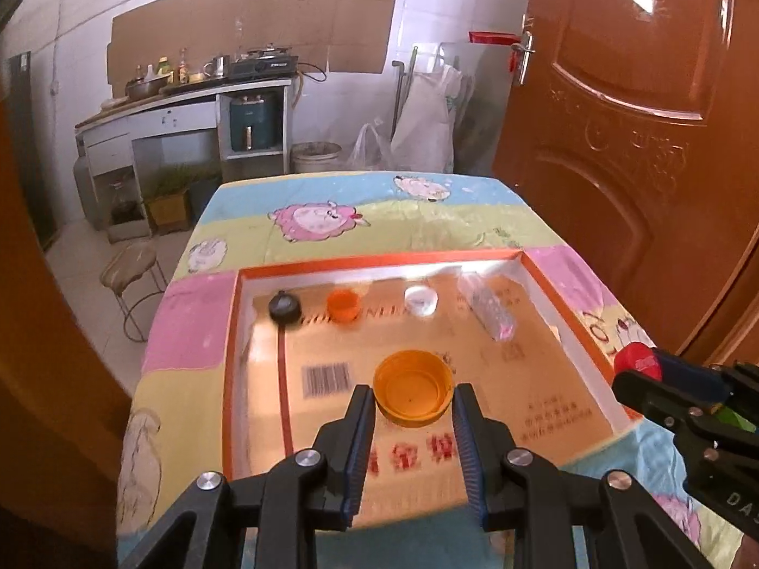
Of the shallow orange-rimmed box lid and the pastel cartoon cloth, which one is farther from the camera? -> The pastel cartoon cloth.
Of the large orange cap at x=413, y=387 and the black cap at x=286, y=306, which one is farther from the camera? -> The black cap.
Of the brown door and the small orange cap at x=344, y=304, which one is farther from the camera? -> The brown door.
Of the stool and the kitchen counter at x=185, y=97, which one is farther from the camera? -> The kitchen counter.
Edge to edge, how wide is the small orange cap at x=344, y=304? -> Approx. 32 mm.
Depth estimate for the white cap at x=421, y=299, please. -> Approx. 306 mm.
